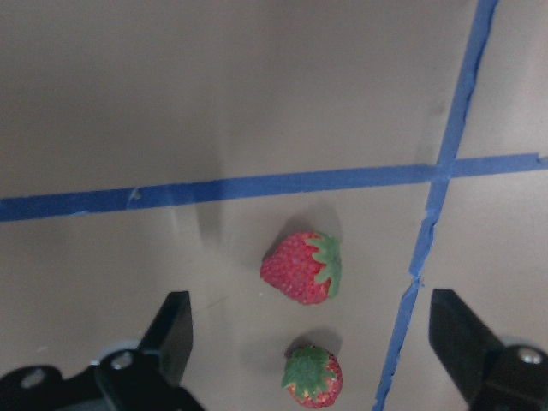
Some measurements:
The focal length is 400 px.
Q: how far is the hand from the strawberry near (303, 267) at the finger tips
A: 0.014 meters.
